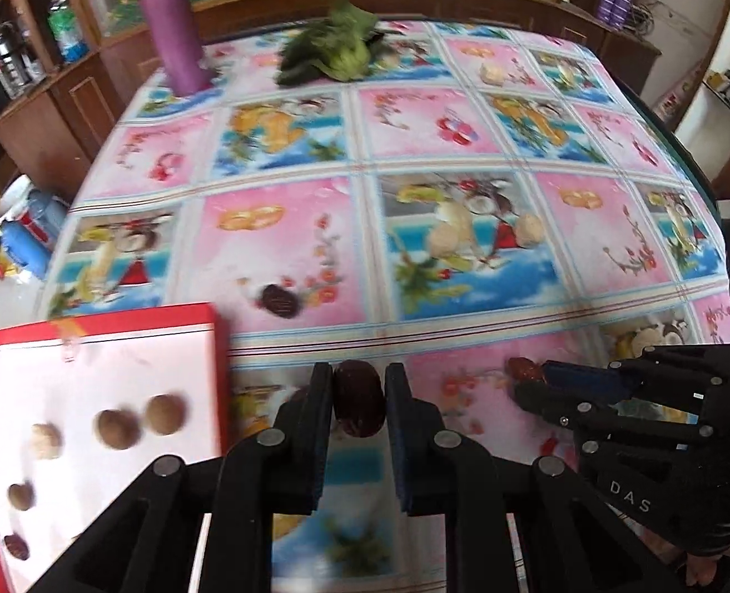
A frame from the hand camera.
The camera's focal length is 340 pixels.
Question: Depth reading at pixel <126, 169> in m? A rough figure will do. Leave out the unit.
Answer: 0.28

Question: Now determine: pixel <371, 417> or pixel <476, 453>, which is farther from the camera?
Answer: pixel <371, 417>

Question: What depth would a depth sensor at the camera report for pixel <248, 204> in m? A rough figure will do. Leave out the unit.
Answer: 0.26

